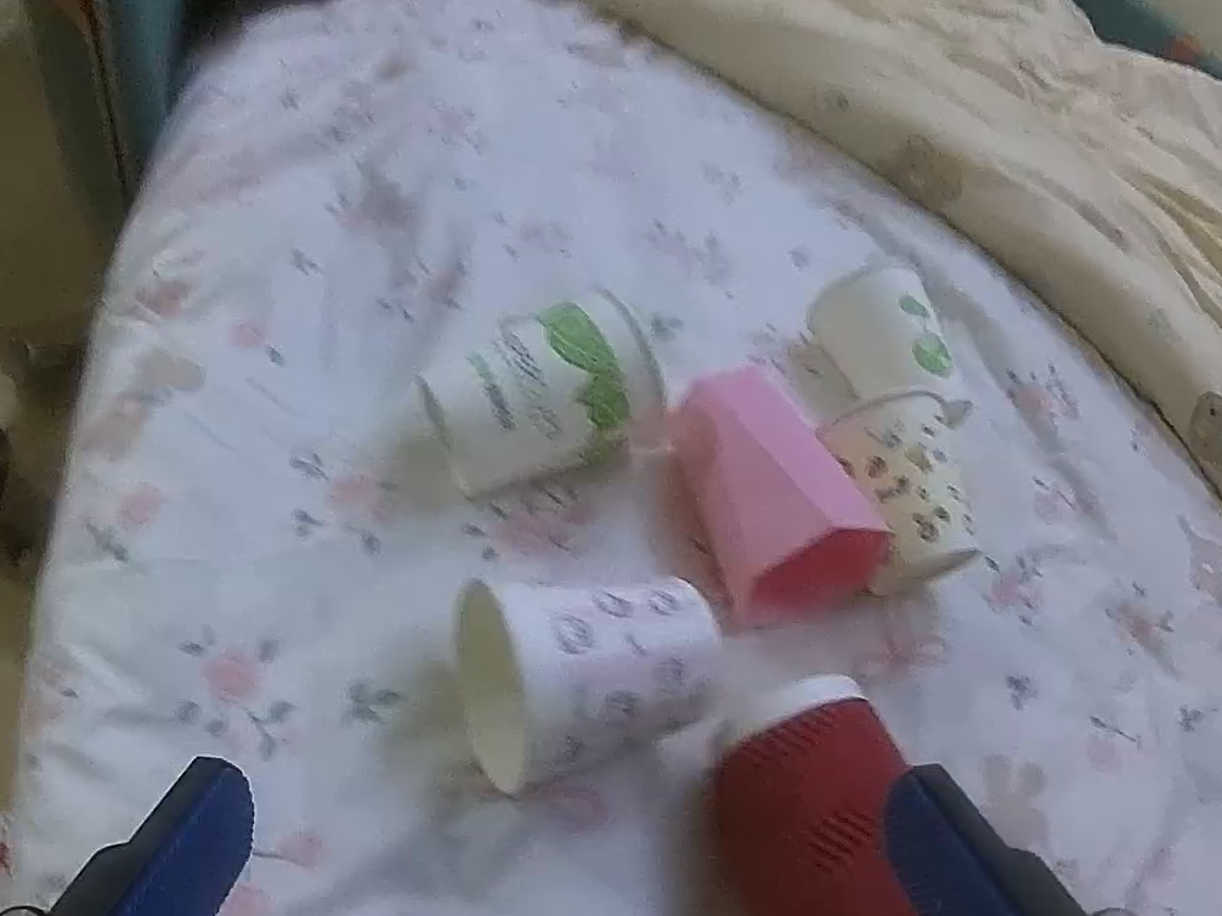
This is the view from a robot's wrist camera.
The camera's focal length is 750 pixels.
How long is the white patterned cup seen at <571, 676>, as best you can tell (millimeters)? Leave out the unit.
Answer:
87
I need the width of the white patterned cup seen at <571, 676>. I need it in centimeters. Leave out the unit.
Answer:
5.3
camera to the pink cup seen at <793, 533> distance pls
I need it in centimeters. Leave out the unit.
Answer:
25.6
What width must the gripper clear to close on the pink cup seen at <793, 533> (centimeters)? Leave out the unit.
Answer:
5.7
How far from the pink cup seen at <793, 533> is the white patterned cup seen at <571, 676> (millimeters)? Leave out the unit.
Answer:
100
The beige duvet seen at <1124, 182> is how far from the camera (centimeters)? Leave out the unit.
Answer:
49.0
